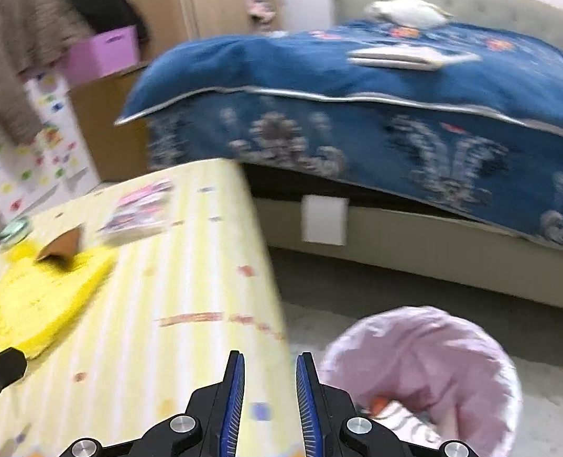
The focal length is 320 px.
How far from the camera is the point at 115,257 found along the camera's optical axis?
0.34 m

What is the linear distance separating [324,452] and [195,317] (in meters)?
0.21

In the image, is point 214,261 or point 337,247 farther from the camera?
point 337,247

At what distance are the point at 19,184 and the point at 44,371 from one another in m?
1.50

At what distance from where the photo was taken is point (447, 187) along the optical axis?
487 millimetres

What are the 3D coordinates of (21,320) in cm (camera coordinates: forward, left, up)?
(22.6, 24.9, -7.6)

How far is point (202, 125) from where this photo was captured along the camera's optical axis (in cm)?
62.1

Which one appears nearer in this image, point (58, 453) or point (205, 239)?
point (58, 453)

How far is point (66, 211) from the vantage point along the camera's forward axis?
473mm

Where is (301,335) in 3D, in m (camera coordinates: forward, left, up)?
(0.714, -0.046, -0.243)

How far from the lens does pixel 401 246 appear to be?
2.076 feet

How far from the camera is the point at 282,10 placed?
218.0 cm

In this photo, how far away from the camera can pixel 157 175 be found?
517 millimetres

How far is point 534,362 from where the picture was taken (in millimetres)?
557

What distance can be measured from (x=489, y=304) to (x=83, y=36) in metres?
2.04

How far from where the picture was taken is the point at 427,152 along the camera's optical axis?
0.47 m

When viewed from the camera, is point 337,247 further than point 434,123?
Yes

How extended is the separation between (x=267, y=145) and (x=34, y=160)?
1.39 m

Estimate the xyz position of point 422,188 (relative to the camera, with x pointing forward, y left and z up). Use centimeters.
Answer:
(51.0, -23.6, 7.5)

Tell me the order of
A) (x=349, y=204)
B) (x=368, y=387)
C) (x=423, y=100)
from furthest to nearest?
1. (x=349, y=204)
2. (x=368, y=387)
3. (x=423, y=100)

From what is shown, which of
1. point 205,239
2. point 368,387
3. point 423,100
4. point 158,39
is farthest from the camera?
point 158,39

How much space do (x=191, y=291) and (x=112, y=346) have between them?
0.09 meters

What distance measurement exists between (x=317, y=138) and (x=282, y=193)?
0.539ft
